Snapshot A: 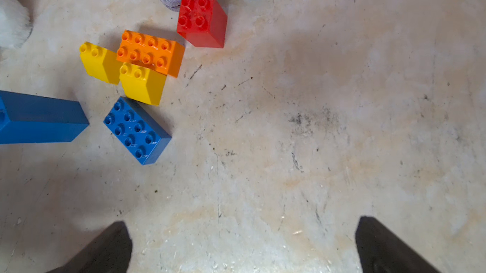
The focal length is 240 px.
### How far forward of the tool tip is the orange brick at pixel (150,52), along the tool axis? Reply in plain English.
17.6 cm more.

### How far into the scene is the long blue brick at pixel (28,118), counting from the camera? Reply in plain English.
The depth is 21.5 cm.

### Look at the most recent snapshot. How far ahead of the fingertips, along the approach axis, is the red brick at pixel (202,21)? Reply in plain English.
Roughly 15.4 cm.

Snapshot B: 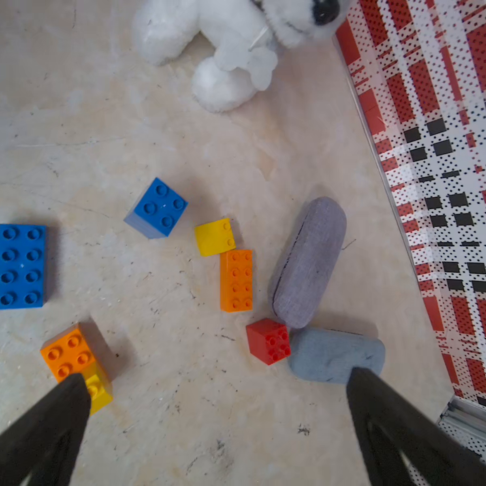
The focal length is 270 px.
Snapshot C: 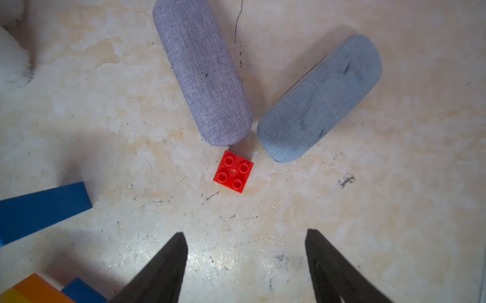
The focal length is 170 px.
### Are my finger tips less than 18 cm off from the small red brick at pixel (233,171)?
Yes

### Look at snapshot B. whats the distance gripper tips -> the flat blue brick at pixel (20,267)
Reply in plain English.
It's 20.4 cm.

